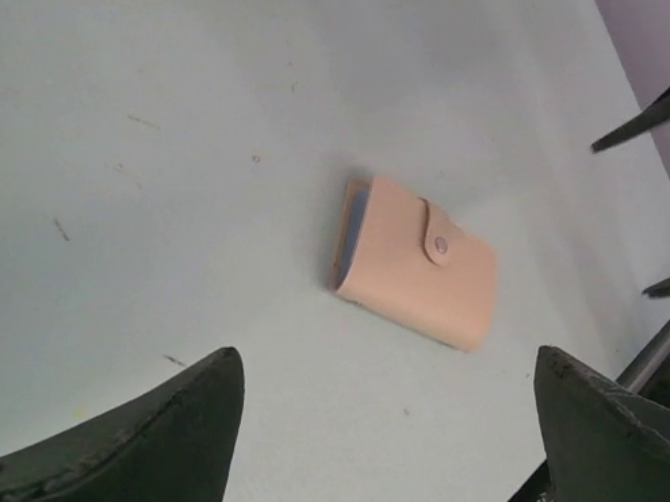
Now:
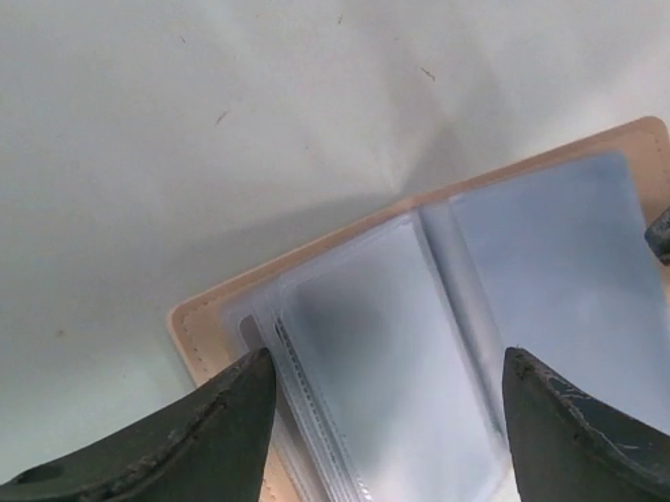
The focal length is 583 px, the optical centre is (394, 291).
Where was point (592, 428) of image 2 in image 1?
on the gripper
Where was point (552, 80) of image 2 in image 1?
[494, 192]
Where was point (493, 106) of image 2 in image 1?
[469, 195]
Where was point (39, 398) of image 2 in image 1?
[291, 261]
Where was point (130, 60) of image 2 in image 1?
[334, 137]
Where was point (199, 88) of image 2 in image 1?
[357, 154]
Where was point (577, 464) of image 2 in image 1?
on the gripper
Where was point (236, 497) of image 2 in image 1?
on the gripper
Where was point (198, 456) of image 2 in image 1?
on the gripper
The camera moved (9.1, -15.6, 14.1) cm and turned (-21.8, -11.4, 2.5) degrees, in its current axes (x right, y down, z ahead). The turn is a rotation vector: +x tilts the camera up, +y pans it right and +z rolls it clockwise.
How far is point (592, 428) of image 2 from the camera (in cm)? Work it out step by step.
In image 1: it moves with the camera, so can't triangulate
Depth ≈ 9.2 cm
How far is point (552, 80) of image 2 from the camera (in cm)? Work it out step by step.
In image 1: (494, 192)
Lens distortion: small
Without the rotation = (494, 192) rotated by (21.8, 11.4, -2.5) degrees = (637, -90)
Shift in y = -90 − 80 = -170 px
Pixels from centre = -90 − 291 = -381 px
Depth = (focal length × move down − pixels from centre × move ahead) / shift = (583 × (-15.6) − (-381) × 14.1) / (-170) = (-9094.8 − (-5372.1)) / (-170) = -3722.7 / (-170) = 21.9 cm
